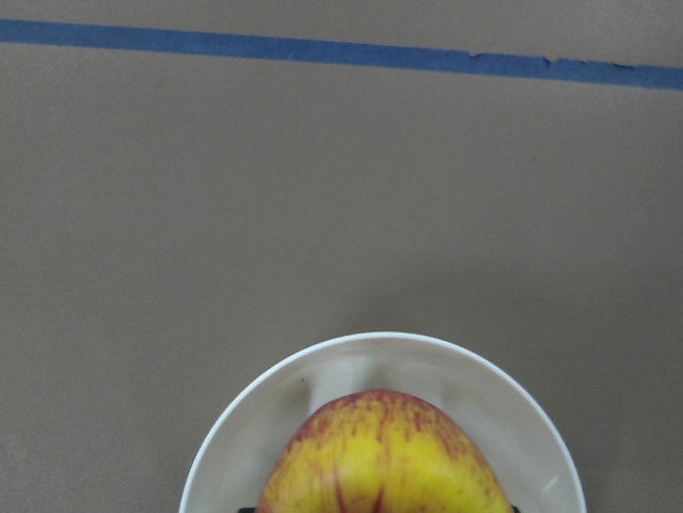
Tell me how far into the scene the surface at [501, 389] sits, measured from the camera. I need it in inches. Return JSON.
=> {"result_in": 6.3}
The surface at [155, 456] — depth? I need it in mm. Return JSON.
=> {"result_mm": 191}
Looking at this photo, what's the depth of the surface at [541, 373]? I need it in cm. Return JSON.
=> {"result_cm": 19.3}
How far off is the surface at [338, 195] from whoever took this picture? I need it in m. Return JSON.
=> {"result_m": 0.200}
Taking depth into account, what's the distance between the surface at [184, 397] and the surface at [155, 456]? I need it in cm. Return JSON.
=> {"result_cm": 2.5}
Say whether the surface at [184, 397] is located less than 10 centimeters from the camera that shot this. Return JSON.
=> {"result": false}
